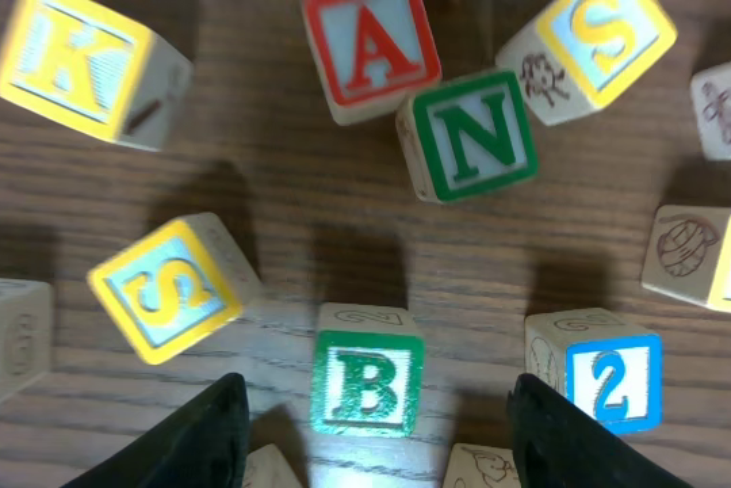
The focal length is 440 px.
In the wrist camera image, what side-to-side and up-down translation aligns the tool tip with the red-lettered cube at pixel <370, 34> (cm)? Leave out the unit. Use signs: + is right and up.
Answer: -0.1, 7.1
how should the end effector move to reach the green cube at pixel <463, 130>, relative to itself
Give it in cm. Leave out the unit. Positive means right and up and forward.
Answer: 2.4, 4.8, 4.6
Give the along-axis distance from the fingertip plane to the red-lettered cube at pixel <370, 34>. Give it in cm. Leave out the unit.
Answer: 5.2
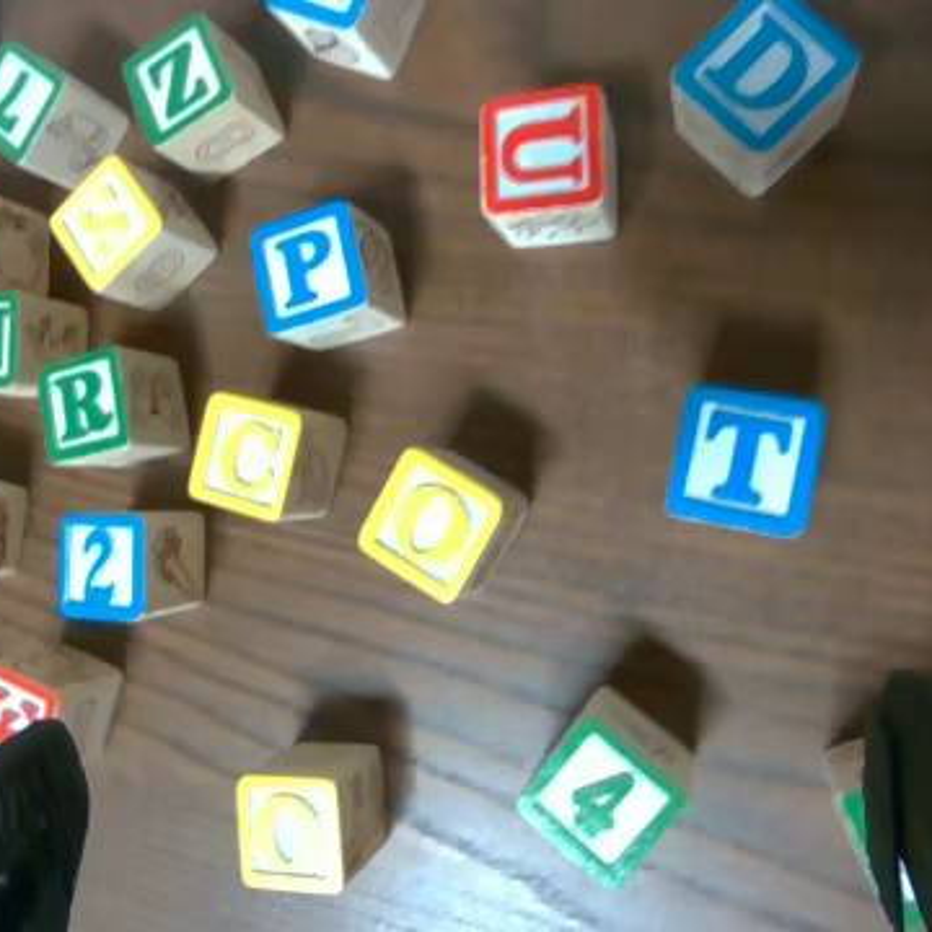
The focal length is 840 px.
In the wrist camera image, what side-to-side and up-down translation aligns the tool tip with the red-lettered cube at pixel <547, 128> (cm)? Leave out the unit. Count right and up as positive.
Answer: 2.3, 6.0
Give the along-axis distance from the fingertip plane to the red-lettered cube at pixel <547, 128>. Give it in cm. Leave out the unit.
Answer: 14.8
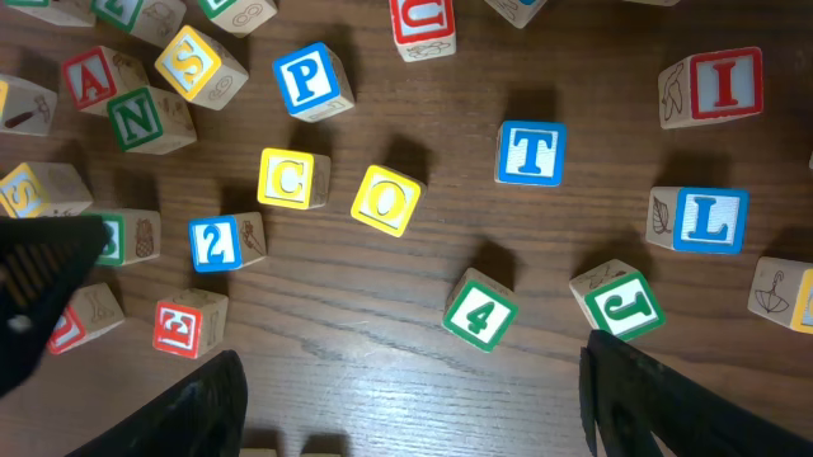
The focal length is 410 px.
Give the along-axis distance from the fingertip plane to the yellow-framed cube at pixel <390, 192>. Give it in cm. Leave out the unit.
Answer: 12.9
